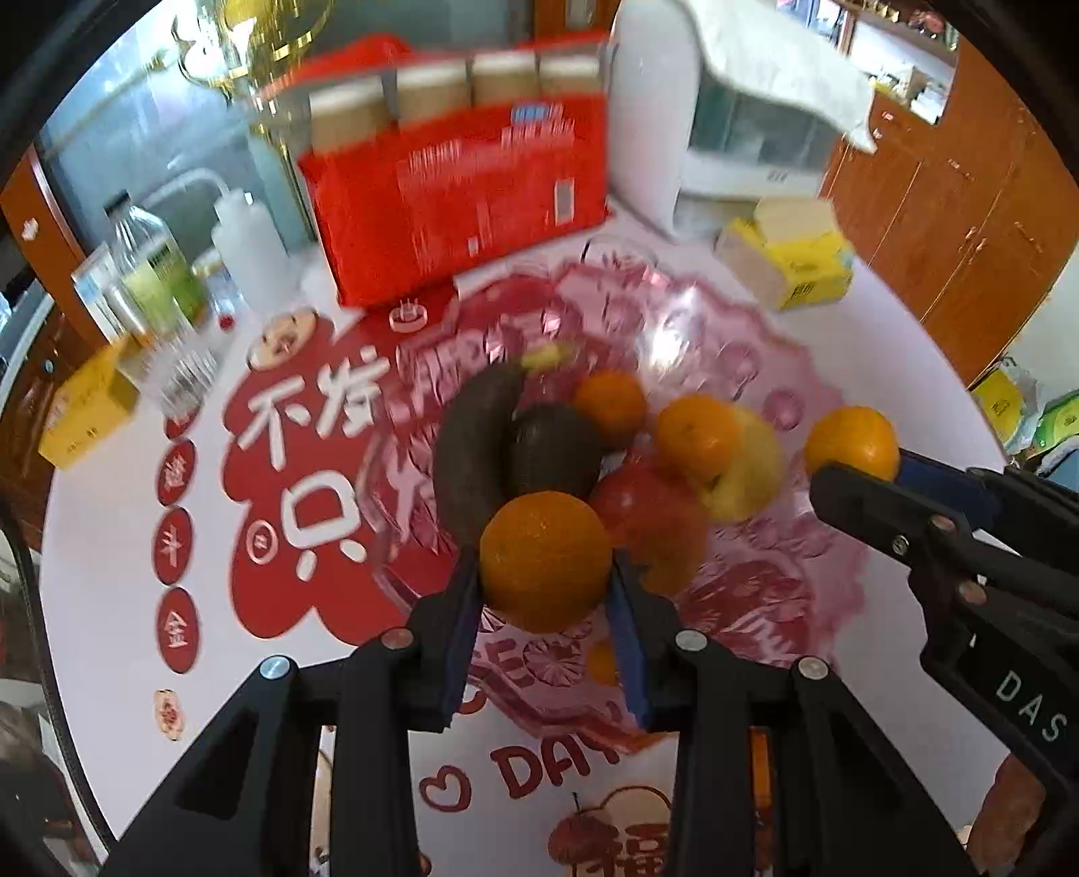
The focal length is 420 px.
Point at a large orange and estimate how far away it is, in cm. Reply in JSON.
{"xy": [545, 549], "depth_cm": 10.1}
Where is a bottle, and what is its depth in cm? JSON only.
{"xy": [249, 245], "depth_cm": 27.3}
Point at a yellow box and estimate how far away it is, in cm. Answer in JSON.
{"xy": [792, 257], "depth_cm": 30.2}
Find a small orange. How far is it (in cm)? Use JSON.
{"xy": [856, 436], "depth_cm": 9.2}
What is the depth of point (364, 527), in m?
0.24
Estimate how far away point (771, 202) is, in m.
0.29
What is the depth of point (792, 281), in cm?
29.5
